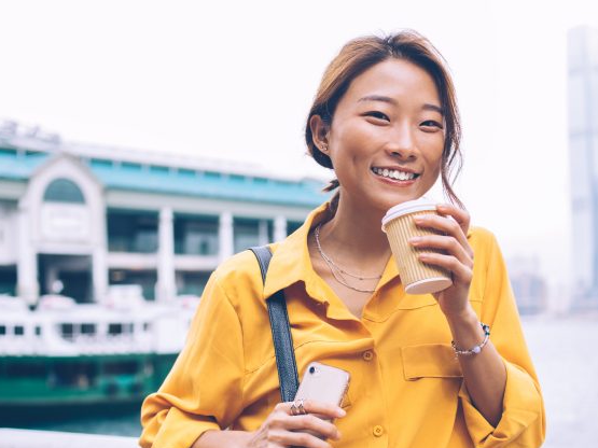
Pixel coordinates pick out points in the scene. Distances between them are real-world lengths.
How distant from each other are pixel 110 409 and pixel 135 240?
1229 cm

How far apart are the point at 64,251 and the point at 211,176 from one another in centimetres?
867

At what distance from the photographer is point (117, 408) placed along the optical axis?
22.8 m

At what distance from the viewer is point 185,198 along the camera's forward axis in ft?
107

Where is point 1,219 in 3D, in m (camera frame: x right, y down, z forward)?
(-11.03, -0.18, 28.64)

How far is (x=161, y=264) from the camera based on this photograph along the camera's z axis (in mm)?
32044

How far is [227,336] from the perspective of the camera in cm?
149

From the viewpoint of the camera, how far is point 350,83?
1507 mm

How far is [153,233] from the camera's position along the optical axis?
112 ft

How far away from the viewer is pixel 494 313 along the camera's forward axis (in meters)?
1.47

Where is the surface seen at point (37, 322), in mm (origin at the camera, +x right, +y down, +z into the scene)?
(-7207, 2720, 21200)

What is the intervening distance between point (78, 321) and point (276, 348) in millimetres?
21702

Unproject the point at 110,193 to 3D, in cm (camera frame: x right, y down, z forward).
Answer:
(-757, -124, 3075)

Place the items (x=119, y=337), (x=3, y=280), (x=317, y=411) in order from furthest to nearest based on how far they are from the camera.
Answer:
(x=3, y=280)
(x=119, y=337)
(x=317, y=411)

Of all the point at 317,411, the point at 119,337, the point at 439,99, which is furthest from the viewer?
the point at 119,337

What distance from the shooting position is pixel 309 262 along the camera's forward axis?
1.55 m

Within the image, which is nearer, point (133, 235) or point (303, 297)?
point (303, 297)

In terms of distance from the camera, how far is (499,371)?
1353 millimetres

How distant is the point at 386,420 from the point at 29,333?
21.3m

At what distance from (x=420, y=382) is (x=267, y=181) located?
36184mm

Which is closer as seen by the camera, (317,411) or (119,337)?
(317,411)

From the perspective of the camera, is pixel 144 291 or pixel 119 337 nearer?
pixel 119 337

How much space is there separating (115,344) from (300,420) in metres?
21.9
